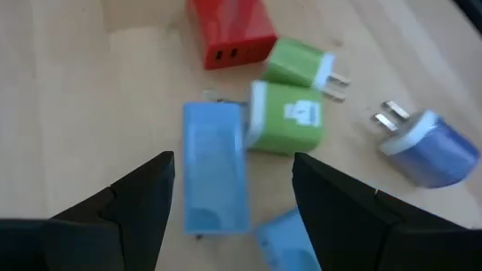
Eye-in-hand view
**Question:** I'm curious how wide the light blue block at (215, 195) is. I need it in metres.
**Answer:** 0.026 m

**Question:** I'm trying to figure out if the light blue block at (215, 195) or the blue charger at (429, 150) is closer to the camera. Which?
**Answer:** The light blue block

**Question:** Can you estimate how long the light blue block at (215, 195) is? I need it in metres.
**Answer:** 0.055 m

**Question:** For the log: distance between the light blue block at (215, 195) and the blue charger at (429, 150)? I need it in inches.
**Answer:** 4.8 in

